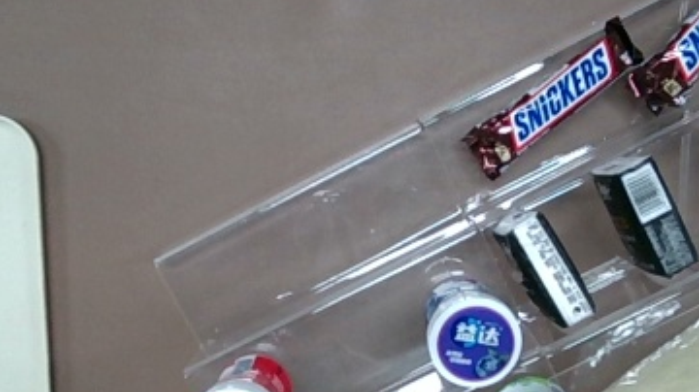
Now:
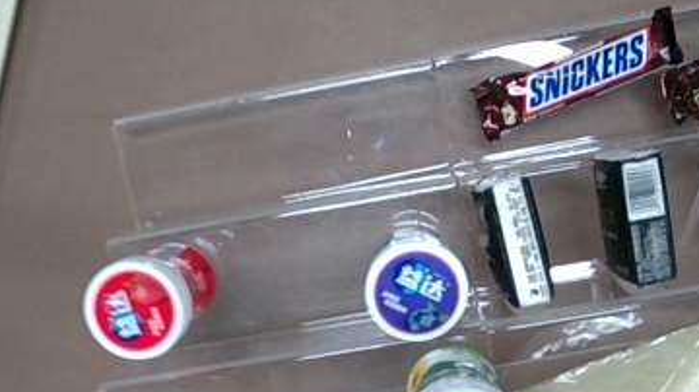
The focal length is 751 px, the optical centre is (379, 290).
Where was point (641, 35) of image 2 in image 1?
[600, 49]
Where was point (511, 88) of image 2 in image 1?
[498, 129]
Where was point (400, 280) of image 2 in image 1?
[459, 337]
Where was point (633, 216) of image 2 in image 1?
[645, 218]
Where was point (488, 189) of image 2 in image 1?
[509, 232]
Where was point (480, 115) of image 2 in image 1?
[477, 159]
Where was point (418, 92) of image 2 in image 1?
[414, 154]
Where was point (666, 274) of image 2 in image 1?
[689, 260]
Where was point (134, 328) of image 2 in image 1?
out of view
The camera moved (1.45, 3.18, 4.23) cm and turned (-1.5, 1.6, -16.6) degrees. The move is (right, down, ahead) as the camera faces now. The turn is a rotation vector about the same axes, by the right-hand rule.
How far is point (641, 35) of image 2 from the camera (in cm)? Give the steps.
Match in image 1: (600, 49)
Lens distortion: small
Without the rotation = (600, 49) rotated by (1.5, -1.6, 16.6) degrees = (641, 100)
Parallax in y = 100 - 35 = 65 px
Pixels from centre = 100 - 290 = -190 px
Depth = (focal length * move down - pixels from centre * move ahead) / parallax = (751 * 3.18 - (-190) * 4.23) / 65 = (2388.18 - (-803.7)) / 65 = 3191.88 / 65 = 49.1 cm
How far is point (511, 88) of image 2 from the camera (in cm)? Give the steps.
Match in image 1: (498, 129)
Lens distortion: small
Without the rotation = (498, 129) rotated by (1.5, -1.6, 16.6) degrees = (521, 147)
Parallax in y = 147 - 88 = 59 px
Pixels from centre = 147 - 290 = -143 px
Depth = (focal length * move down - pixels from centre * move ahead) / parallax = (751 * 3.18 - (-143) * 4.23) / 59 = (2388.18 - (-604.89)) / 59 = 2993.07 / 59 = 50.7 cm
